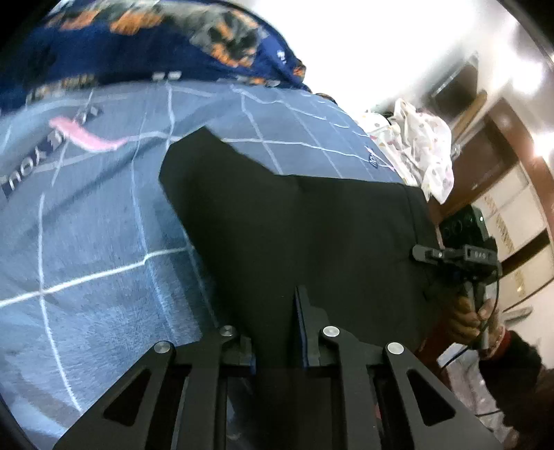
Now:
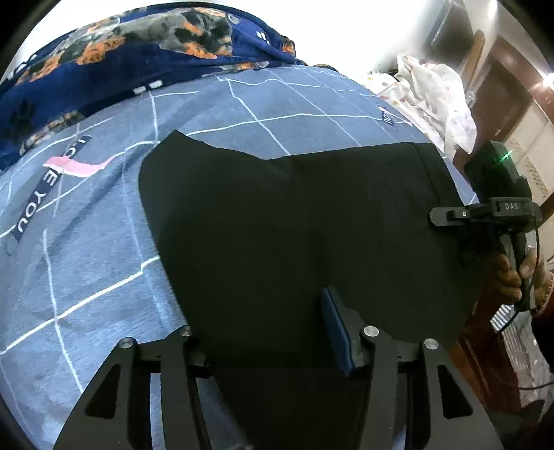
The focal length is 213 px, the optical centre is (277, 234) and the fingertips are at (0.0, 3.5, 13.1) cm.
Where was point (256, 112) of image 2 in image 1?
[261, 132]
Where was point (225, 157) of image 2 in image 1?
[246, 164]
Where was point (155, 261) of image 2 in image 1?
[161, 255]
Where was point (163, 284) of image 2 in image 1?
[168, 278]
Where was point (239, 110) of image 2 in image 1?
[246, 126]
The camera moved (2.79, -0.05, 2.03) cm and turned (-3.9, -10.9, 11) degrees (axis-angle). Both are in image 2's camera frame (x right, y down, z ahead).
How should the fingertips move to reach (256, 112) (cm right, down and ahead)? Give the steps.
Match in image 1: (261, 132)
Lens distortion: large, but it mostly cancels out here
Without the rotation = (261, 132) rotated by (3.9, 10.9, -11) degrees = (280, 115)
Shift in x = 280 - 256 = 24 px
Pixels from centre = 280 - 277 = 3 px
Depth = (focal length * move right - pixels from centre * move ahead) / shift = (213 * 2.79 - 3 * 2.03) / 24 = (594.27 - 6.09) / 24 = 588.18 / 24 = 24.5 cm
Right of the camera: about -2.9 cm
Down from the camera: about -15.9 cm
From the fingertips = (right, down, depth) - fingertips = (-2.9, -15.9, 24.5) - (0.0, 3.5, 13.1) = (-2.9, -19.4, 11.4) cm
Between the fingers? no
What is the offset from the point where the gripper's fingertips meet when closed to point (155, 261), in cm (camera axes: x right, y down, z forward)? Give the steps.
Match in image 1: (161, 255)
Lens distortion: large, but it mostly cancels out here
Without the rotation = (161, 255) rotated by (3.9, 10.9, -11) degrees = (214, 256)
Shift in x = 214 - 155 = 59 px
Pixels from centre = 214 - 277 = -63 px
Depth = (focal length * move right - pixels from centre * move ahead) / shift = (213 * 2.79 - (-63) * 2.03) / 59 = (594.27 - (-127.89)) / 59 = 722.16 / 59 = 12.2 cm
Right of the camera: about -8.0 cm
Down from the camera: about 1.8 cm
From the fingertips = (right, down, depth) - fingertips = (-8.0, 1.8, 12.2) - (0.0, 3.5, 13.1) = (-8.0, -1.7, -0.9) cm
Between the fingers? no
